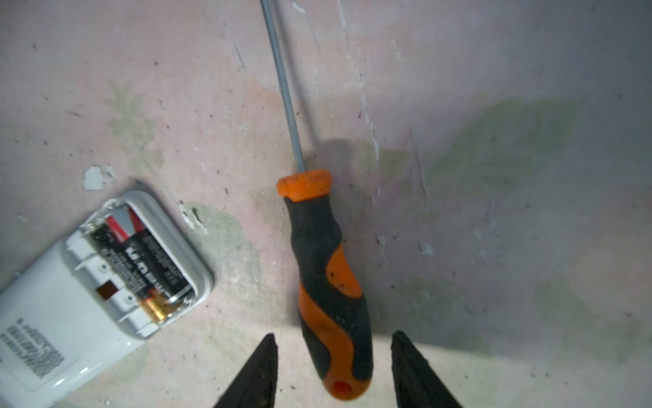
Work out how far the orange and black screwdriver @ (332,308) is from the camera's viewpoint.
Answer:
79 mm
